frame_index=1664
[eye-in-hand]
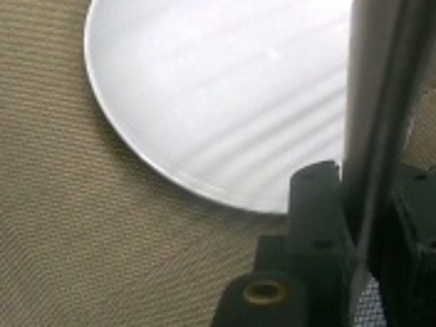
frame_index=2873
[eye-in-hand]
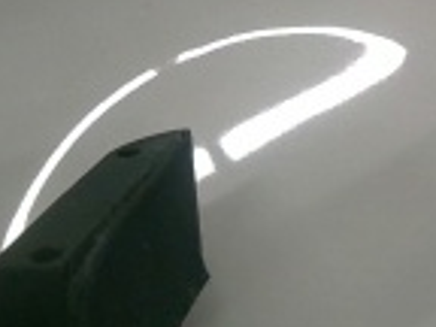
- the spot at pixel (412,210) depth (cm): 13
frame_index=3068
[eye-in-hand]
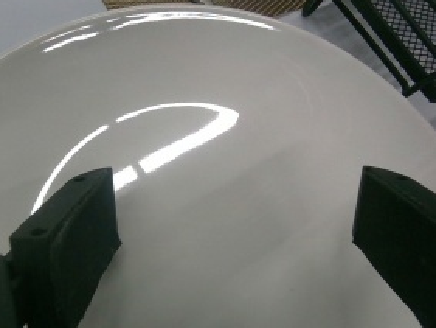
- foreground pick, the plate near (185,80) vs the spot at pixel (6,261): spot at pixel (6,261)
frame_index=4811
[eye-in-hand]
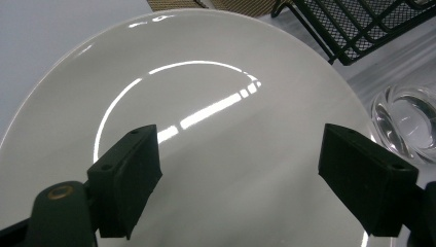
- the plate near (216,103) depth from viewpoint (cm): 15
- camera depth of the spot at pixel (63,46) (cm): 15
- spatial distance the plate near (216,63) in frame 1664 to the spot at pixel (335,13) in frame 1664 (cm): 10
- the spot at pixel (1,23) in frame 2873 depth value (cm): 13
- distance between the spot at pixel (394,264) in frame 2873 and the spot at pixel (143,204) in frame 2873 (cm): 7
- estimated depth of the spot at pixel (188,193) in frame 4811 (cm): 13
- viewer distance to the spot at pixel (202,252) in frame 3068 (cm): 12
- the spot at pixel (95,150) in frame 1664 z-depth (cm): 30
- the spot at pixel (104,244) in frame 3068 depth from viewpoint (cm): 8
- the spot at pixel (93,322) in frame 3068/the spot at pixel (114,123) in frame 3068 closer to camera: spot at pixel (93,322) in frame 3068
